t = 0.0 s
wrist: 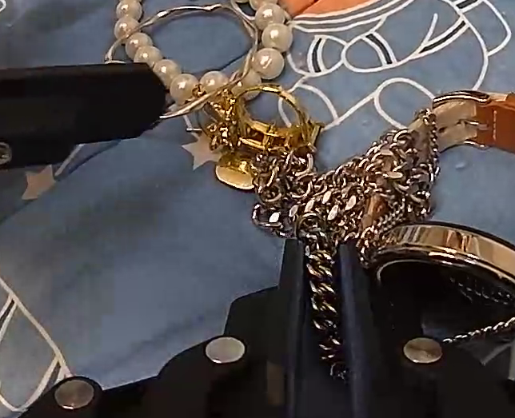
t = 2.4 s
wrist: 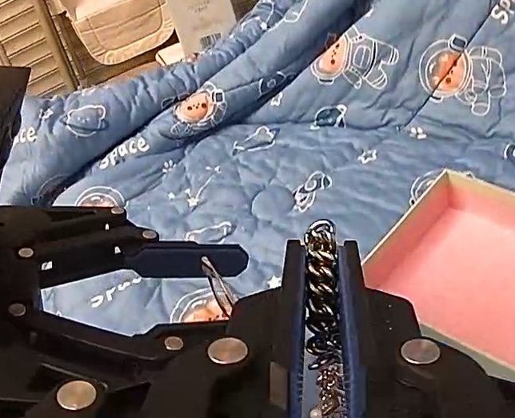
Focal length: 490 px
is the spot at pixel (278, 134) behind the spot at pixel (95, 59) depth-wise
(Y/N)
N.
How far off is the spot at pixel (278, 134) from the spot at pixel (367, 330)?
Approx. 558 millimetres.
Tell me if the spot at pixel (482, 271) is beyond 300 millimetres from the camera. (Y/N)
Y.
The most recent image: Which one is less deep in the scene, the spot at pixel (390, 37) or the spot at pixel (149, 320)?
The spot at pixel (149, 320).
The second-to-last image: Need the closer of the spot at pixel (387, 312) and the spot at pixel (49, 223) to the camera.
The spot at pixel (387, 312).
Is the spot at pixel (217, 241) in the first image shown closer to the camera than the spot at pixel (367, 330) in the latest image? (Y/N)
N.
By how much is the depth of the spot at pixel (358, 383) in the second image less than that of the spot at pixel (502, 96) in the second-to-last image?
36 millimetres.
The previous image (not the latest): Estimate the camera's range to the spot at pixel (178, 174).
Approx. 136 millimetres.
